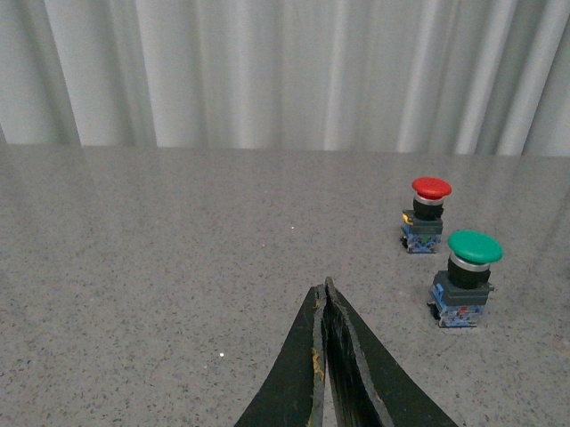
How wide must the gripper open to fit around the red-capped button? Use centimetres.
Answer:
4
